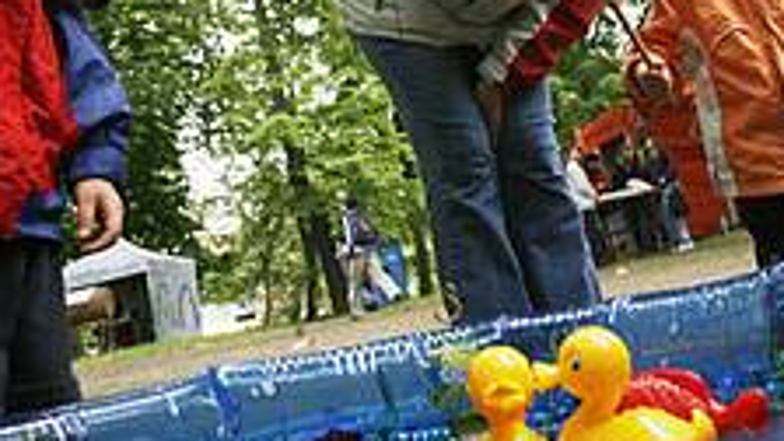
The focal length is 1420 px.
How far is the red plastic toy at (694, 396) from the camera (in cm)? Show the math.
Edge pixels: (630, 382), (770, 420)
Physical size ≈ 11.3 cm
Size in pixels = √((770 − 630)² + (420 − 382)²) = 145 px
Depth = focal length × physical size / size in pixels = 1420 × 11.3 / 145 = 110.7 cm
